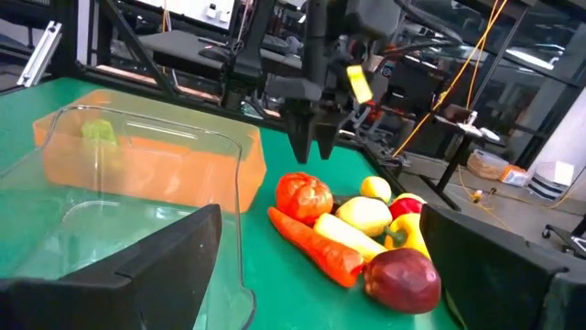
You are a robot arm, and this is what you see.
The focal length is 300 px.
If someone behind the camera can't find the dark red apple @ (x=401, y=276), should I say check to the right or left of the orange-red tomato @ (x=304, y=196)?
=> Right
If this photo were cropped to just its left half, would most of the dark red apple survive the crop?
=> No
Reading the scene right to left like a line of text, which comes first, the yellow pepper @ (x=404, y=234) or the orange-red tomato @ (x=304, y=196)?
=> The yellow pepper
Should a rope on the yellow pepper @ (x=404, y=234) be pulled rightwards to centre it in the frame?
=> No
